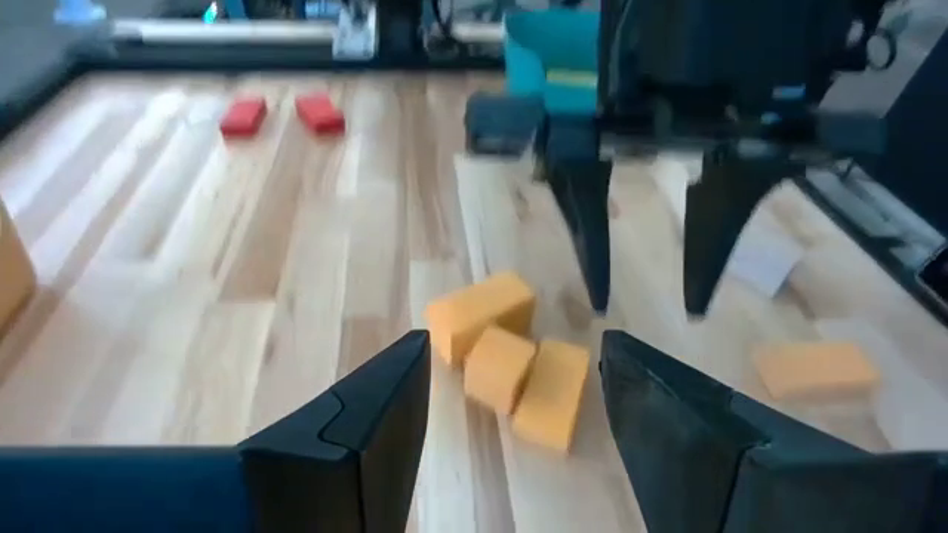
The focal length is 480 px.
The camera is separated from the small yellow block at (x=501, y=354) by 10 inches.
